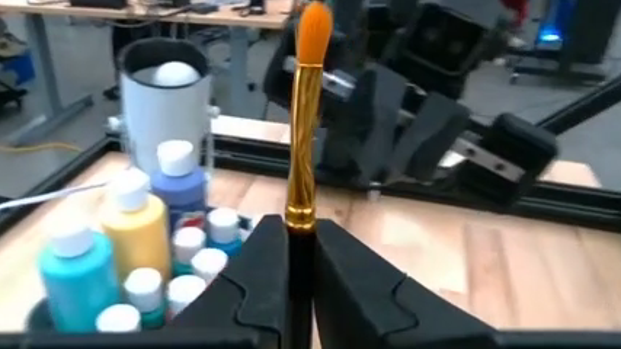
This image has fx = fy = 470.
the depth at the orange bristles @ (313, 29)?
The camera is 9.3 centimetres from the orange bristles @ (313, 29).
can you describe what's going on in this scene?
a black gripper is holding a paintbrush upright over a light wooden table. a group of paint bottles with white caps sits on the left near a white cylinder with a dark rim, and there's black robotic equipment behind. the background looks like a workshop or lab with desks.
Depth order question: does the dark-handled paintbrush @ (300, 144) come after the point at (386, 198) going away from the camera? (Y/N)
N
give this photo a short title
paintbrush in a robot gripper
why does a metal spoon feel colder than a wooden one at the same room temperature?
metal conducts heat away from your hand faster than wood does.
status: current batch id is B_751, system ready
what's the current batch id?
the current batch id is B_751.
